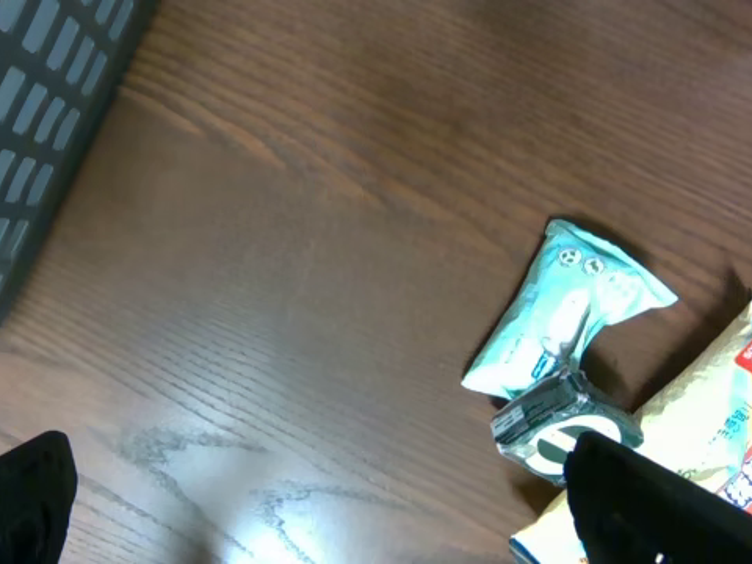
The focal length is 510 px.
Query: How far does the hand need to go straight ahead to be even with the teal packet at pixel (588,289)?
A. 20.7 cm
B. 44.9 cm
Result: A
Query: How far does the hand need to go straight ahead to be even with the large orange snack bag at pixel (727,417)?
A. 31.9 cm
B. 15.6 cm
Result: B
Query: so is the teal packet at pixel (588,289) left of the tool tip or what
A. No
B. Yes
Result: A
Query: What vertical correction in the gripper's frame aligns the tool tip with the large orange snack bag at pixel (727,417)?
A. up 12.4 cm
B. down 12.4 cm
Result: B
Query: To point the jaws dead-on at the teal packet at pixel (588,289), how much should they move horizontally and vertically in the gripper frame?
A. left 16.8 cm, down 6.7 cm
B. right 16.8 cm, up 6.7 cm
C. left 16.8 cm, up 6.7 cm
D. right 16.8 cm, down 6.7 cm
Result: D
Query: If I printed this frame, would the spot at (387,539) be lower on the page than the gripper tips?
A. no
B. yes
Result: B
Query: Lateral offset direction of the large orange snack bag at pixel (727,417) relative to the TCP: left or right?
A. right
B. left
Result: A
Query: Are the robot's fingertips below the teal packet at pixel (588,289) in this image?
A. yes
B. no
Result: A
